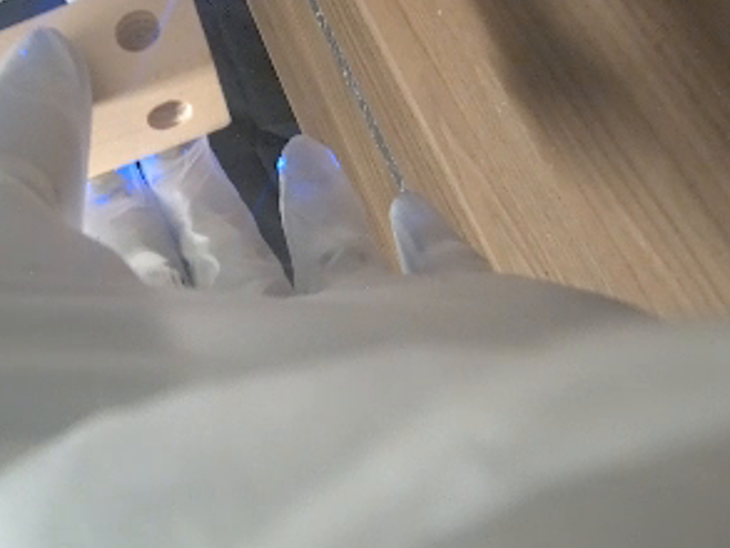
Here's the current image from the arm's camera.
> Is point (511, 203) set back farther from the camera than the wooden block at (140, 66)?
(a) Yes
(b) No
a
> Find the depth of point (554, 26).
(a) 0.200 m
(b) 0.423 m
a
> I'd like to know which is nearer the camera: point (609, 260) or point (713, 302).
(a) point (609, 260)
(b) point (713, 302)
b
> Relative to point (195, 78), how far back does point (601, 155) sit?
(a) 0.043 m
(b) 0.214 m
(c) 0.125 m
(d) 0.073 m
d
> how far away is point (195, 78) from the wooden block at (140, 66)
0.014 m
